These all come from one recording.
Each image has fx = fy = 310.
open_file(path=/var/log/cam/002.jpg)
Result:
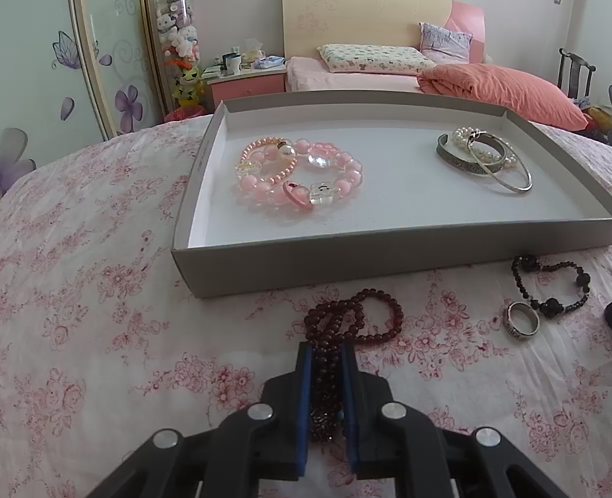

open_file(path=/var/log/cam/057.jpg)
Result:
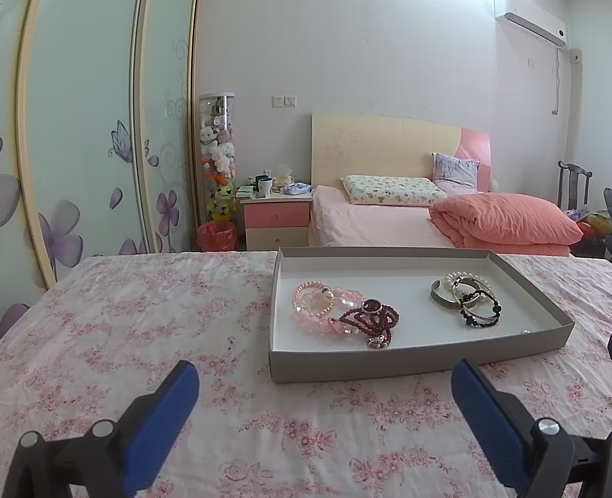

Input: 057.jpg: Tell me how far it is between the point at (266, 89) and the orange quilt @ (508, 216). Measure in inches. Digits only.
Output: 69.9
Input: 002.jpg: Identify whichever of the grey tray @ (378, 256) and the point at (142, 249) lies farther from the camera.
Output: point at (142, 249)
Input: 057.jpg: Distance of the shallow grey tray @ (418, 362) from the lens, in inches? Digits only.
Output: 9.1
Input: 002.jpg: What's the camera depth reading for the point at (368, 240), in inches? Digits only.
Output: 5.1
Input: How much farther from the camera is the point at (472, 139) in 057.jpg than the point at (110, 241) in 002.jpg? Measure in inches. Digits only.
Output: 76.4
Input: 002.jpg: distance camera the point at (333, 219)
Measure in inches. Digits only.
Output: 7.3
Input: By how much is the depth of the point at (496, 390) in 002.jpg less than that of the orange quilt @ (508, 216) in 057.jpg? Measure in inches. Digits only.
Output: 40.4
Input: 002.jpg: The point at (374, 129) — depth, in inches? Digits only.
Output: 10.8
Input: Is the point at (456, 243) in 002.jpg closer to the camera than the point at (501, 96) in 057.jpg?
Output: Yes.
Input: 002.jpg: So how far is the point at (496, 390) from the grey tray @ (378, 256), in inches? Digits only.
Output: 3.3
